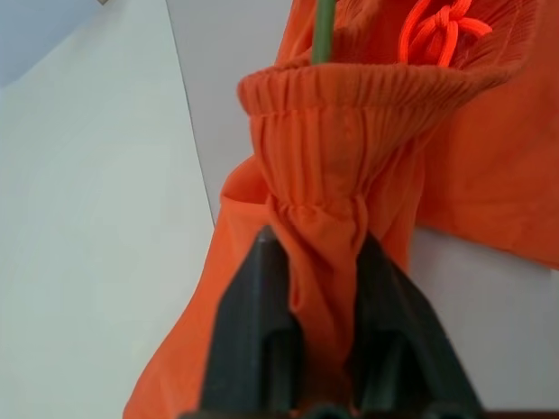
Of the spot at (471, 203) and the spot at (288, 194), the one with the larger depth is the spot at (471, 203).
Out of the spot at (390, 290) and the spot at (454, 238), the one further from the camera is the spot at (454, 238).
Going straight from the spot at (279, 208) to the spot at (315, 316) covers 2.1 cm.
